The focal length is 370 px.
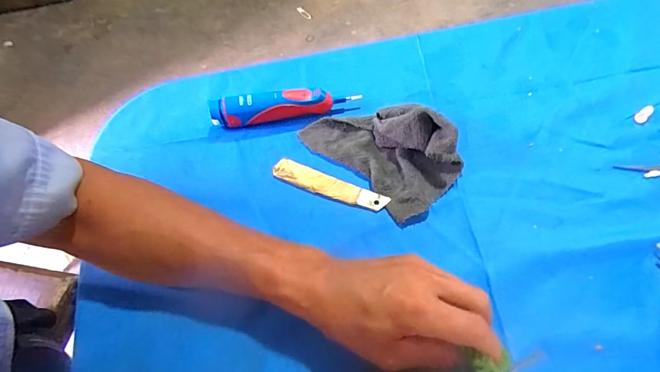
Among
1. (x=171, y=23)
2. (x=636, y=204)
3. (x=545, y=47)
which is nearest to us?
(x=636, y=204)

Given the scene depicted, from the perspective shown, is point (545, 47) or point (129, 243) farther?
point (545, 47)

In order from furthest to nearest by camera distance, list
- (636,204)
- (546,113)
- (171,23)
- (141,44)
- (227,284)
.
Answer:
1. (171,23)
2. (141,44)
3. (546,113)
4. (636,204)
5. (227,284)

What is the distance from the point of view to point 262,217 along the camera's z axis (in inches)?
14.25

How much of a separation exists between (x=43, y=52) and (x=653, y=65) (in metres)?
1.767

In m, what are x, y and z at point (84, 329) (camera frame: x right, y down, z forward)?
(-0.219, 0.128, 0.332)

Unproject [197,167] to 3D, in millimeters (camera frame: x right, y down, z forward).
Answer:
(-141, -19, 394)

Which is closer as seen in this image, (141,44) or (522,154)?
(522,154)

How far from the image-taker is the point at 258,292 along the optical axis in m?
0.294

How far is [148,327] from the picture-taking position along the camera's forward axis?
328mm

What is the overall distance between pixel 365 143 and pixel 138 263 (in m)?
0.239

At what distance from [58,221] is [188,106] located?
0.189m

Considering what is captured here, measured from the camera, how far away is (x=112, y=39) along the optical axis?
137.7cm

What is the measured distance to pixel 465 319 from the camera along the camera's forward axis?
248mm

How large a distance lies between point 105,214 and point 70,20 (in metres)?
1.560

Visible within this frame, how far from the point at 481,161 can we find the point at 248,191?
0.241 meters

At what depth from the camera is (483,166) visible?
15.06 inches

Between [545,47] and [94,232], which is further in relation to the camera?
[545,47]

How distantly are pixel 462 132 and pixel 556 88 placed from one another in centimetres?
12.4

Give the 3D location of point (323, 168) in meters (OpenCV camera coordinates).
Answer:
(-0.007, -0.018, 0.391)

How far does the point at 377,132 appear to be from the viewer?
39.6cm

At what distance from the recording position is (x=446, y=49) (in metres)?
0.450

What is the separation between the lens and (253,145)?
0.404 meters
